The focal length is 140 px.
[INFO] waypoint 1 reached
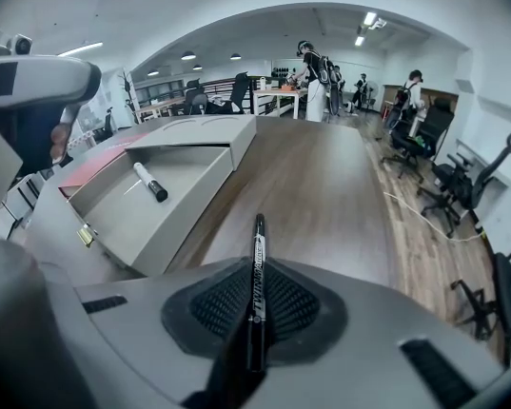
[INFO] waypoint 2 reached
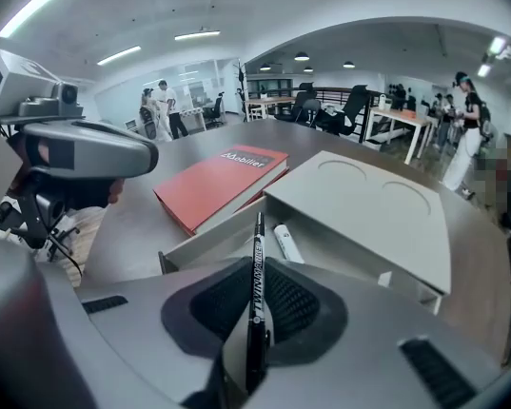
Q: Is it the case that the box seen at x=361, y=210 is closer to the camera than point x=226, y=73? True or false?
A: True.
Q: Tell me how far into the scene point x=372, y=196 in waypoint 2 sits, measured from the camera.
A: It's about 15.9 cm away.
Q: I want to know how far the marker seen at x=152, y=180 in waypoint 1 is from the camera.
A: I'd say 17.5 cm.
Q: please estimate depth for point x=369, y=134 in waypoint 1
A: It's 230.2 cm away.
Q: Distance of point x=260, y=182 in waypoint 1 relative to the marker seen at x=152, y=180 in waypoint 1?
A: Somewhere around 15.5 cm.
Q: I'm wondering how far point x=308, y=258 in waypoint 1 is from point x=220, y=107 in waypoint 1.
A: I'd say 250.5 cm.
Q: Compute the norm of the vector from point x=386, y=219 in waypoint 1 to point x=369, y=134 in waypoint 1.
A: I get 344.0 cm.
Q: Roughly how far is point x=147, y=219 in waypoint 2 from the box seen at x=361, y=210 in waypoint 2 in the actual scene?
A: My estimate is 35.2 cm.
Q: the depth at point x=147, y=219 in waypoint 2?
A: Roughly 24.8 cm from the viewpoint.
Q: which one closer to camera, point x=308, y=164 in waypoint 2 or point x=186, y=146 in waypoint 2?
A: Point x=308, y=164 in waypoint 2 is closer to the camera.
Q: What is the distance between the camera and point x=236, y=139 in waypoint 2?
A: About 55.3 cm.
